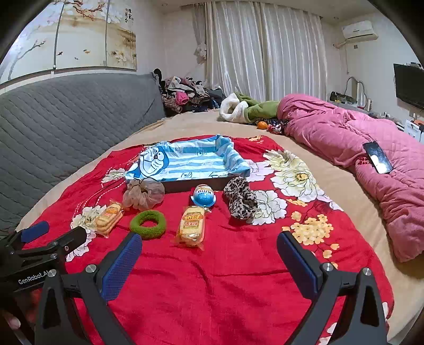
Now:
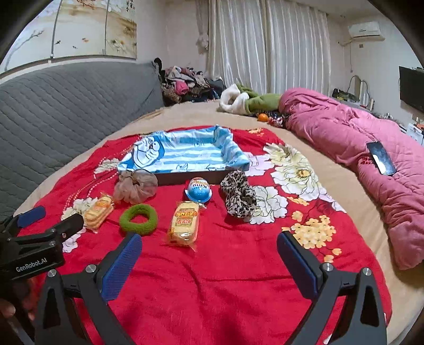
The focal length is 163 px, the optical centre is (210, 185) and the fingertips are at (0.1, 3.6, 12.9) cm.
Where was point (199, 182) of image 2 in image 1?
[204, 189]
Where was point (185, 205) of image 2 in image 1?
[191, 209]
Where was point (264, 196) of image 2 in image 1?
[264, 199]
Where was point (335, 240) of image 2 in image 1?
[333, 236]
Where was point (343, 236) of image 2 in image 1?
[340, 232]
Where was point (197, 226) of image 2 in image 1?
[203, 228]
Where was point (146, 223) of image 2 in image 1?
[156, 227]
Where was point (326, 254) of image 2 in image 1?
[324, 249]
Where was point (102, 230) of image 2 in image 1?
[112, 235]
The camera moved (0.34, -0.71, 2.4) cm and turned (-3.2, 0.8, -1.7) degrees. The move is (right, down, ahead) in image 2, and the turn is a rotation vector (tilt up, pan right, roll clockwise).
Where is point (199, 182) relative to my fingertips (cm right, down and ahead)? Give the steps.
In image 1: (204, 189)
Lens distortion: small
Corrected for the turn = (204, 189) rotated by (3.2, -0.8, 1.7) degrees = (202, 180)
Parallax in x = 202 − 199 = 3 px, too small to triangulate
Depth by eye ≈ 31.8 cm
Right of the camera = (x − centre x) × depth / focal length = (199 − 210) × 31.8 / 163 = -2.1 cm
Down from the camera = (y − centre y) × depth / focal length = (182 − 185) × 31.8 / 163 = -0.6 cm
Offset = (right, down, depth) − fingertips = (-2.1, -0.6, 31.8) − (0.1, 3.6, 12.9) = (-2.2, -4.2, 18.9) cm
Between the fingers? no
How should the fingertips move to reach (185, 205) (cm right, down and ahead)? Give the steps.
In image 1: (191, 209)
Lens distortion: small
Corrected for the turn = (191, 209) rotated by (3.2, -0.8, 1.7) degrees = (188, 199)
Parallax in y = 199 − 205 = -6 px, too small to triangulate
Depth by eye ≈ 28.0 cm
Right of the camera ≈ -4.5 cm
Down from the camera ≈ 3.4 cm
Offset = (right, down, depth) − fingertips = (-4.5, 3.4, 28.0) − (0.1, 3.6, 12.9) = (-4.6, -0.2, 15.1) cm
Between the fingers? no
